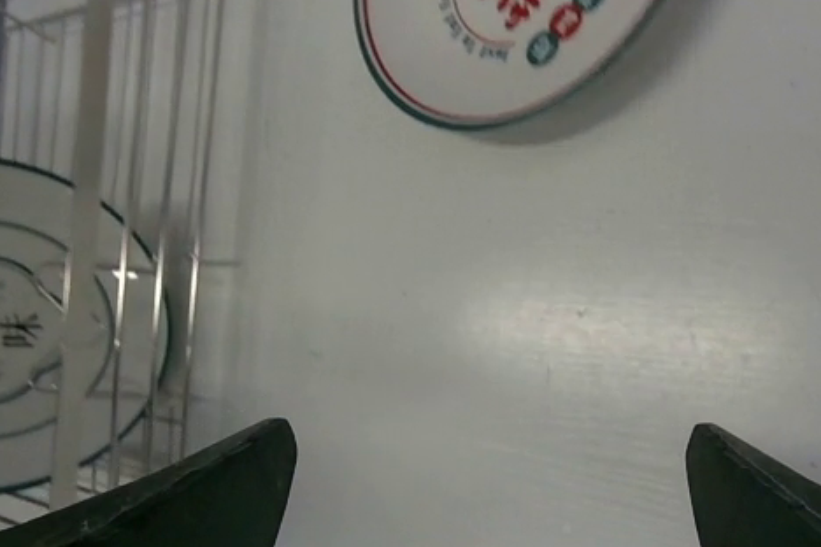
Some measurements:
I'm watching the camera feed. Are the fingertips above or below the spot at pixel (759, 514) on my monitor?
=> In the frame, the fingertips are above the spot at pixel (759, 514).
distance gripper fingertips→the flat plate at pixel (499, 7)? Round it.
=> Around 0.27 metres to the flat plate at pixel (499, 7).
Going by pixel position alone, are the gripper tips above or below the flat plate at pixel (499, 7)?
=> In the picture, the gripper tips are below the flat plate at pixel (499, 7).
